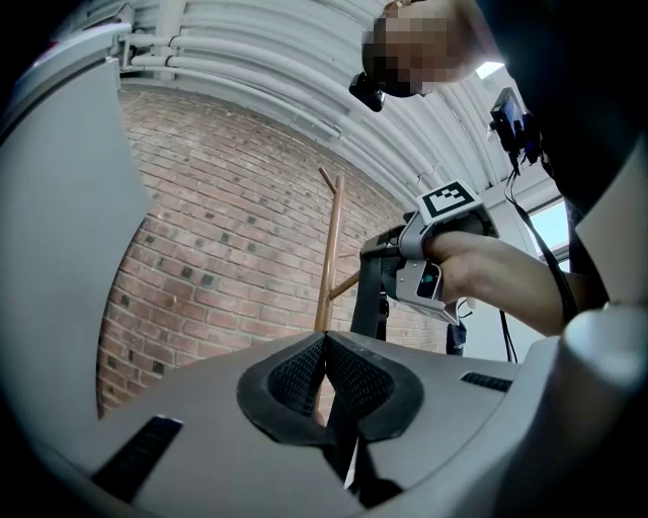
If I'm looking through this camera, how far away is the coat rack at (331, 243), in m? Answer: 0.363
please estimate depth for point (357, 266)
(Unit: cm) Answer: 85.5
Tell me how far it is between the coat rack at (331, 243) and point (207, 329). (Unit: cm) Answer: 50.5
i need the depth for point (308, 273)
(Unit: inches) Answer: 26.9
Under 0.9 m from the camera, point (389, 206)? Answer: no
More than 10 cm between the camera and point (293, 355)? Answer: no
